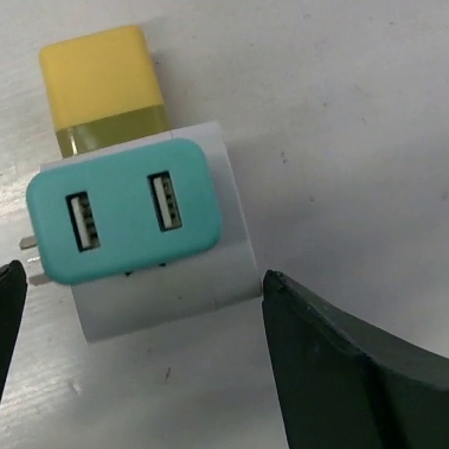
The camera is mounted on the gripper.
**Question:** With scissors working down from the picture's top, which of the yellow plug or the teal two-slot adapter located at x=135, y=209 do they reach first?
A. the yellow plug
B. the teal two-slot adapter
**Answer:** A. the yellow plug

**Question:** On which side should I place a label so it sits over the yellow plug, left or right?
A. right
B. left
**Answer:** B. left

